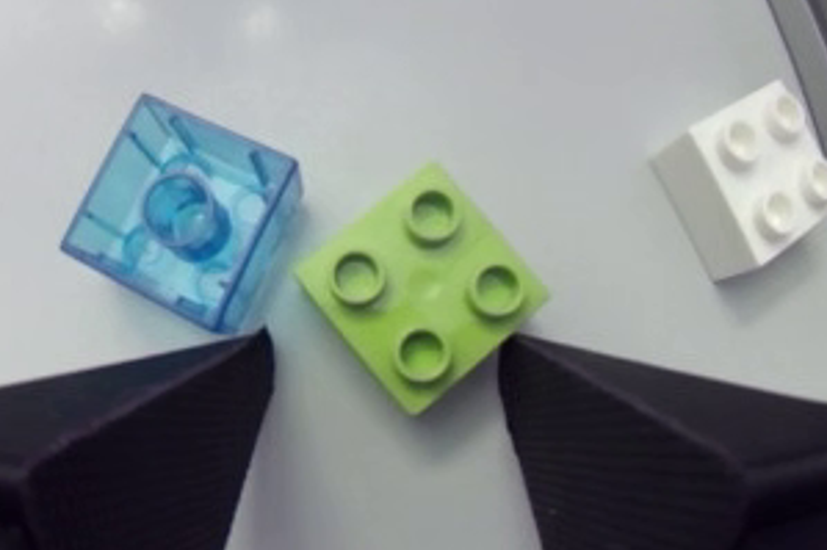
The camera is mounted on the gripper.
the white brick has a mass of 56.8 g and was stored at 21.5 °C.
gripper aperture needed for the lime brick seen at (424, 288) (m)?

0.030 m

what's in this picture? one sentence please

three toy building bricks, one see-through blue, one lime green and one white, sit on a pale grey surface with two black gripper jaws reaching in from the bottom.

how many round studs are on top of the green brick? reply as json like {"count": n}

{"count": 4}

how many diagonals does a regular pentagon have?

a regular pentagon has five diagonals.

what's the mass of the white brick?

56.8 g

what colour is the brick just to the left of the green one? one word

blue

